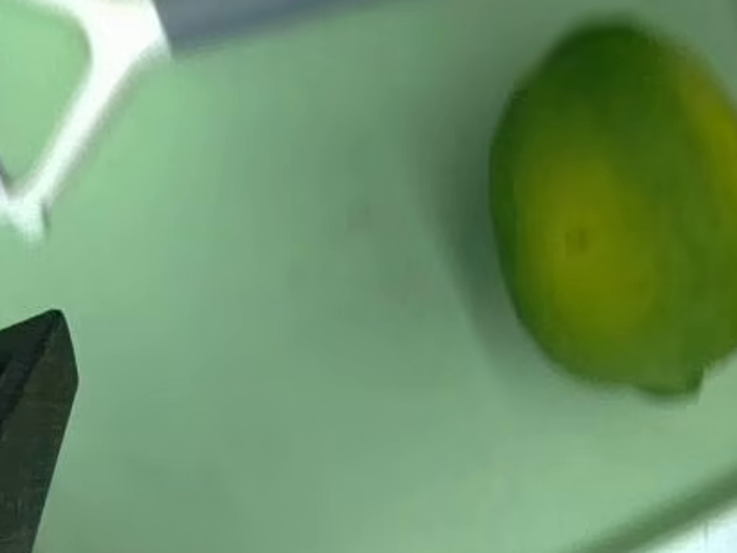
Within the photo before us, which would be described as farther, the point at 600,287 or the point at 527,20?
the point at 527,20

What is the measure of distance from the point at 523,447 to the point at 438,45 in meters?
0.106

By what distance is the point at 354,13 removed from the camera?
30.7cm

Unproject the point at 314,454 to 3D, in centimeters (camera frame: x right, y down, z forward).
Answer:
(-1.4, 4.5, 29.4)

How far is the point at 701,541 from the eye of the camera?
0.308 meters

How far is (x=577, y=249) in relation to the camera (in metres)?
0.247

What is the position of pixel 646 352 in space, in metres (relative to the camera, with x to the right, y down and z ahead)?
(0.060, 0.017, 0.252)

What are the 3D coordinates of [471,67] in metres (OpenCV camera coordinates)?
(0.027, -0.053, 0.311)

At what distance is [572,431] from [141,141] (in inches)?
5.19

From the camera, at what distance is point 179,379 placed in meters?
0.291

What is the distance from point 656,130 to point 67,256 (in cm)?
14.2

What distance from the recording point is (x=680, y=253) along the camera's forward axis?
24.6 centimetres

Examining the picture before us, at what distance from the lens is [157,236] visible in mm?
294

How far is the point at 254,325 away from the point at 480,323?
2.28 inches

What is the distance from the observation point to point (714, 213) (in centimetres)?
24.8

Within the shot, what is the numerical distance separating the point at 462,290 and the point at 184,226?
0.072 m

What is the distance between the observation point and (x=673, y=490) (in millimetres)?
307

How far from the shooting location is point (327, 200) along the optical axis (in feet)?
0.989

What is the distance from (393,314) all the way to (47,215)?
0.088 metres

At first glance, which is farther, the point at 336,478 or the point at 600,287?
the point at 336,478
